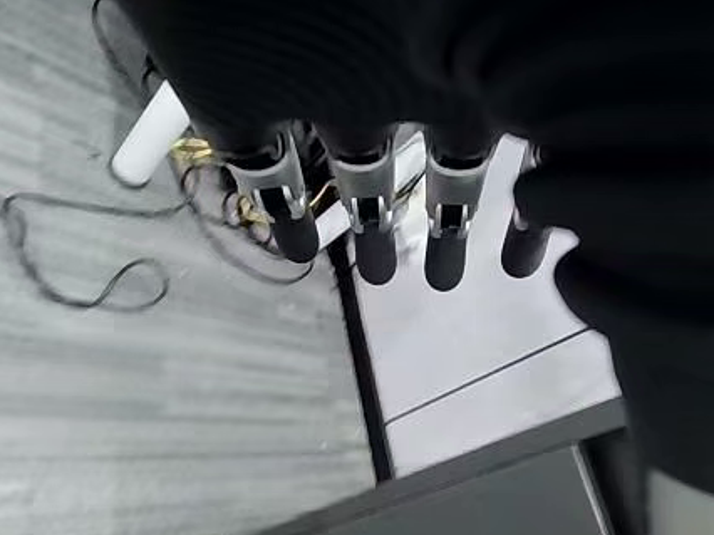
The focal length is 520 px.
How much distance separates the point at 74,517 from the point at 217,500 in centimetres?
16.8

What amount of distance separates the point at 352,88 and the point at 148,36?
2.8 centimetres

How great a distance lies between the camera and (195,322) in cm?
79.9

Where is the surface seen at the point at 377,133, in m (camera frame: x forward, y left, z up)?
(0.111, -0.004, 0.026)

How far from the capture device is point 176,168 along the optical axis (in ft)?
3.049

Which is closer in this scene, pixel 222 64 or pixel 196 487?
pixel 222 64

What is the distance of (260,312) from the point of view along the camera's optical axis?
35.40 inches

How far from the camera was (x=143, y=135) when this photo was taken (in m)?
0.799

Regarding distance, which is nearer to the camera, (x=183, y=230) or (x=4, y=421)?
(x=4, y=421)

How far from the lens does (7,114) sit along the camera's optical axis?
0.764 m

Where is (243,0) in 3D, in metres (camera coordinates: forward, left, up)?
(0.069, 0.013, 0.031)

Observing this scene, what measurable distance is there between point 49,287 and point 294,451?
393mm

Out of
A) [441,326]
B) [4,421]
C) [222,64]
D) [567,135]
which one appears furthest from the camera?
[441,326]

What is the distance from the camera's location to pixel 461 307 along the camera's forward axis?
2.804ft

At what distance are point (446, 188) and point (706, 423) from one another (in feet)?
0.304

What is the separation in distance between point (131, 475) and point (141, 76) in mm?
671

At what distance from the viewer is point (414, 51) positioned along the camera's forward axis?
0.068 m

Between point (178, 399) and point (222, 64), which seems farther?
point (178, 399)

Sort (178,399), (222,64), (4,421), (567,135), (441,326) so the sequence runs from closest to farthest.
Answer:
(567,135)
(222,64)
(4,421)
(178,399)
(441,326)

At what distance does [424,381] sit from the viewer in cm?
85.7

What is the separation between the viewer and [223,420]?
744 mm

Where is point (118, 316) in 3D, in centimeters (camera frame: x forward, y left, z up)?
(72.1, 31.1, -6.8)

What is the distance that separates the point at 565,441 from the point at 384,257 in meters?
0.170
